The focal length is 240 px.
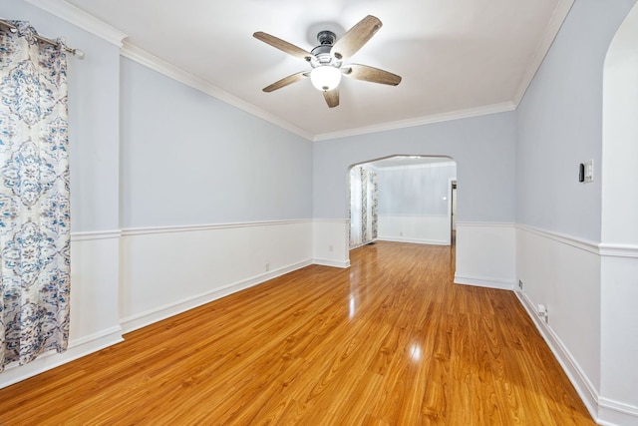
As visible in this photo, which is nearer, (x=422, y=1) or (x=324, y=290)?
(x=422, y=1)

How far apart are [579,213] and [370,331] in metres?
1.71

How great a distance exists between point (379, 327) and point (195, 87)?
3.19 metres

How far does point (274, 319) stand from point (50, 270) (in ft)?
5.63

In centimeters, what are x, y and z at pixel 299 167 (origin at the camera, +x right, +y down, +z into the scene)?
(-36, -84, 448)

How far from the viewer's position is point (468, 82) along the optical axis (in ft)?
9.05

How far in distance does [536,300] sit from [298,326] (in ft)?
7.44

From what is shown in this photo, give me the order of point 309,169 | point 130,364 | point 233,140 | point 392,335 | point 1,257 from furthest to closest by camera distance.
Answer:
point 309,169
point 233,140
point 392,335
point 130,364
point 1,257

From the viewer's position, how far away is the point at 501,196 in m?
3.37

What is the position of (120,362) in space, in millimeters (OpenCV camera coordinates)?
(-1439, 1082, 1768)

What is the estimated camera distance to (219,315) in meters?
2.54

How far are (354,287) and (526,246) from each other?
81.1 inches

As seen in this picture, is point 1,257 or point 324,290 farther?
point 324,290

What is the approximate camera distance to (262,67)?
246cm

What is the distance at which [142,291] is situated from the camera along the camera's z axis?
2.28 meters

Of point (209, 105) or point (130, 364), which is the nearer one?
point (130, 364)

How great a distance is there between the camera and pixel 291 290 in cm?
330

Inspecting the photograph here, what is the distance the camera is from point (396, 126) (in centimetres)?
404

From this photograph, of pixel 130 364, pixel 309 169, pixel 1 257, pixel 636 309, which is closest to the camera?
pixel 636 309

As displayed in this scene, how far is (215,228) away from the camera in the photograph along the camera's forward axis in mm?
2973

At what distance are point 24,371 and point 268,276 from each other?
2458mm

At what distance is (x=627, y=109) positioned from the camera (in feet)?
3.92

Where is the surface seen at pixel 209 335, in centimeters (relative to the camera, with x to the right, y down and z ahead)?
(-96, 108, 215)
